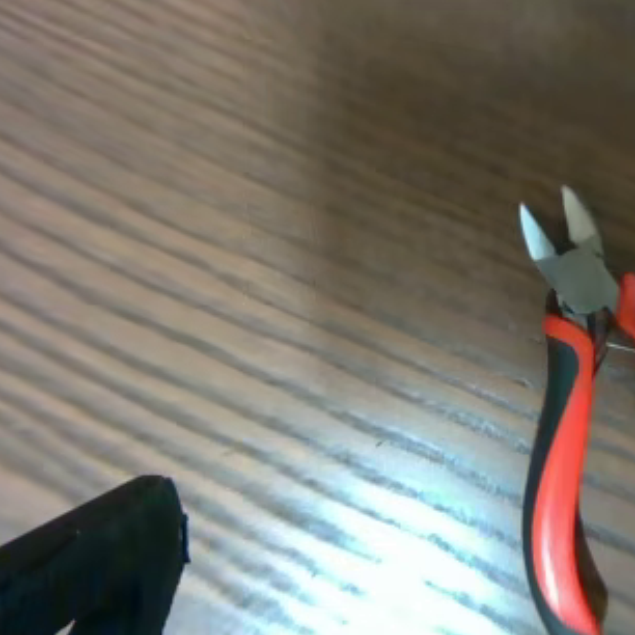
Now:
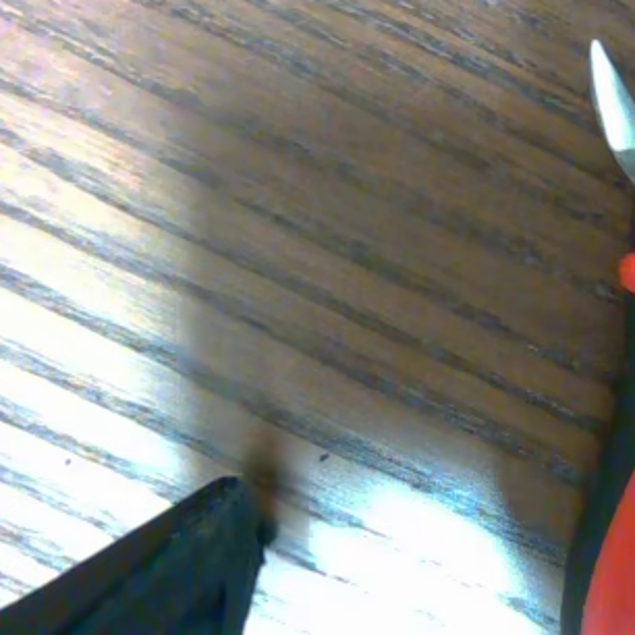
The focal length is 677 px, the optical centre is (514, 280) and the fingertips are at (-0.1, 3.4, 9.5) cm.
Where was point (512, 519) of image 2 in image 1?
[491, 478]
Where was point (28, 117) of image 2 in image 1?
[216, 255]
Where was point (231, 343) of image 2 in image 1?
[325, 377]
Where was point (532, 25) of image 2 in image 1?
[489, 194]
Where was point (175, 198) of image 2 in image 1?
[297, 297]
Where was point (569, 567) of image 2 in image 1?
[524, 507]
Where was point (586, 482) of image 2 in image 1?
[534, 452]
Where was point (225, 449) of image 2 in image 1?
[320, 441]
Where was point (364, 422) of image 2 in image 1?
[402, 421]
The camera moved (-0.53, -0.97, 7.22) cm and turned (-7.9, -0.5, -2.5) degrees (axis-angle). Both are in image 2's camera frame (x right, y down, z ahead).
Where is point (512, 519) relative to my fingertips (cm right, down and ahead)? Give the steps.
In image 1: (491, 478)
Lens distortion: small
With the camera's turn undone = (491, 478) rotated by (7.9, 0.5, 2.5) degrees = (491, 379)
Parallax in y = 379 - 519 = -140 px
Pixels from centre = 379 - 280 = 99 px
Depth = (focal length * move down - pixels from centre * move ahead) / parallax = (677 * (-0.97) - 99 * 7.22) / (-140) = (-656.69 - 714.78) / (-140) = -1371.47 / (-140) = 9.8 cm
Right of the camera = (x - centre x) * depth / focal length = (512 - 514) * 9.8 / 677 = 0.0 cm
Down from the camera = (y - centre y) * depth / focal length = (519 - 280) * 9.8 / 677 = 3.5 cm
Offset = (right, down, depth) - fingertips = (0.0, 3.5, 9.8) - (-0.1, 3.4, 9.5) = (0.1, 0.1, 0.3) cm
Between the fingers? yes
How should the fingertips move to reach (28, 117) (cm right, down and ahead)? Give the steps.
In image 1: (216, 255)
Lens distortion: small
With the camera's turn undone = (216, 255) rotated by (7.9, 0.5, 2.5) degrees = (222, 148)
Parallax in x = 222 - 28 = 194 px
Pixels from centre = 222 - 514 = -292 px
Depth = (focal length * move right - pixels from centre * move ahead) / parallax = (677 * (-0.53) - (-292) * 7.22) / 194 = (-358.81 - (-2108.24)) / 194 = 1749.43 / 194 = 9.0 cm
Right of the camera = (x - centre x) * depth / focal length = (28 - 514) * 9.0 / 677 = -6.5 cm
Down from the camera = (y - centre y) * depth / focal length = (117 - 280) * 9.0 / 677 = -2.2 cm
Offset = (right, down, depth) - fingertips = (-6.5, -2.2, 9.0) - (-0.1, 3.4, 9.5) = (-6.4, -5.6, -0.5) cm
Between the fingers? no
